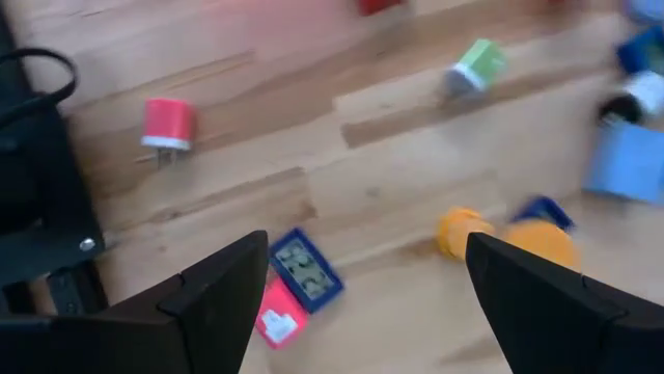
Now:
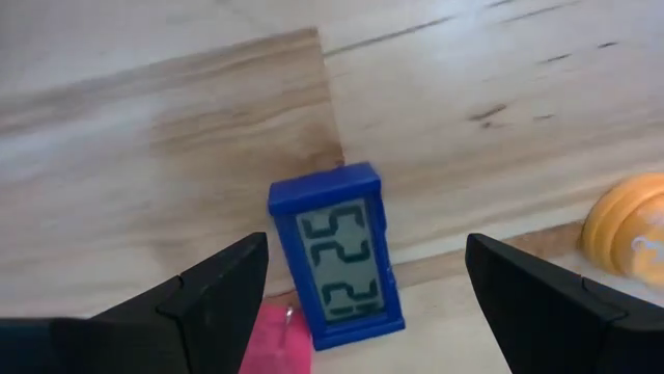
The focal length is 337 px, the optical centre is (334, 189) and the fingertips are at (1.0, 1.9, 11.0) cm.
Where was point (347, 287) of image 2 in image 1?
[312, 280]
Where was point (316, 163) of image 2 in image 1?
[303, 217]
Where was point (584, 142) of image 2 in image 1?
[422, 198]
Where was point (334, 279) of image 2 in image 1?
[304, 277]
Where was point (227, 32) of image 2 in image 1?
[268, 171]
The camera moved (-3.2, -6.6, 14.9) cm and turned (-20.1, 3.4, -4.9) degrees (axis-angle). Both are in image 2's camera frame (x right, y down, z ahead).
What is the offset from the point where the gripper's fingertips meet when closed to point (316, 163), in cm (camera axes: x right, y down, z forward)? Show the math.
In image 1: (303, 217)
Lens distortion: small
Without the rotation = (303, 217) rotated by (20.1, -3.4, 4.9) degrees = (284, 93)
Parallax in y = 93 − 163 = -70 px
Pixels from centre = 93 − 189 = -96 px
Depth = (focal length × move down − pixels from centre × move ahead) / parallax = (337 × (-6.6) − (-96) × 14.9) / (-70) = (-2224.2 − (-1430.4)) / (-70) = -793.8 / (-70) = 11.3 cm
Right of the camera = (x − centre x) × depth / focal length = (316 − 334) × 11.3 / 337 = -0.6 cm
Down from the camera = (y − centre y) × depth / focal length = (163 − 189) × 11.3 / 337 = -0.9 cm
Offset = (right, down, depth) − fingertips = (-0.6, -0.9, 11.3) − (1.0, 1.9, 11.0) = (-1.6, -2.8, 0.3) cm
Between the fingers? no
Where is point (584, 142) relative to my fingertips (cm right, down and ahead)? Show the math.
In image 1: (422, 198)
Lens distortion: small
Without the rotation = (422, 198) rotated by (20.1, -3.4, 4.9) degrees = (409, 84)
Parallax in x = 409 − 584 = -175 px
Pixels from centre = 409 − 334 = 75 px
Depth = (focal length × move right − pixels from centre × move ahead) / parallax = (337 × (-3.2) − 75 × 14.9) / (-175) = (-1078.4 − 1117.5) / (-175) = -2195.9 / (-175) = 12.5 cm
Right of the camera ≈ 9.4 cm
Down from the camera ≈ -1.8 cm
Offset = (right, down, depth) − fingertips = (9.4, -1.8, 12.5) − (1.0, 1.9, 11.0) = (8.4, -3.7, 1.5) cm
Between the fingers? no
